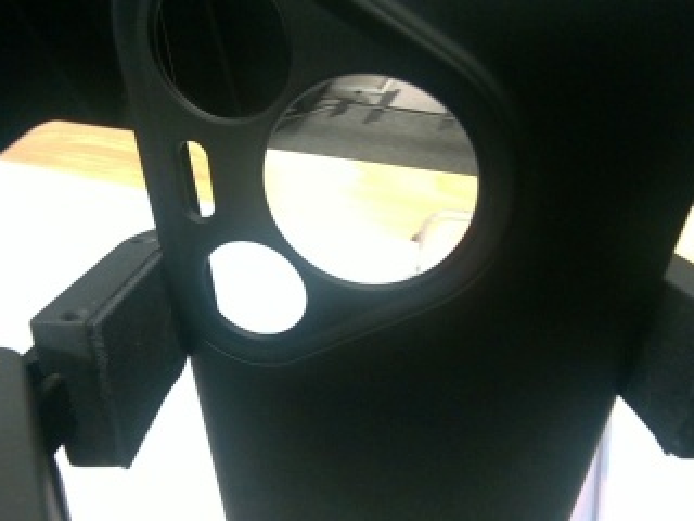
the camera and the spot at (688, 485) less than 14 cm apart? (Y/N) N.
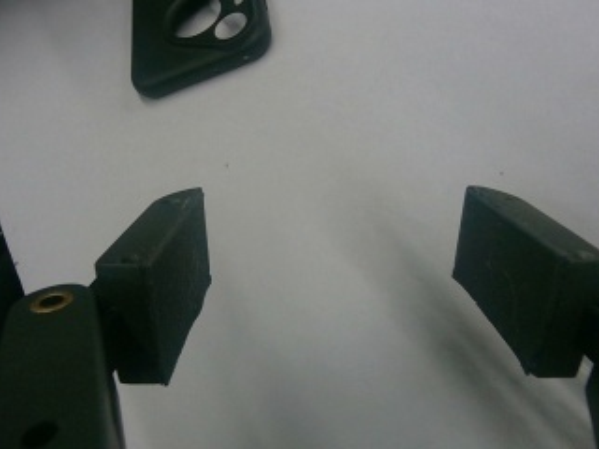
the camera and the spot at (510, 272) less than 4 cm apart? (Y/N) N.
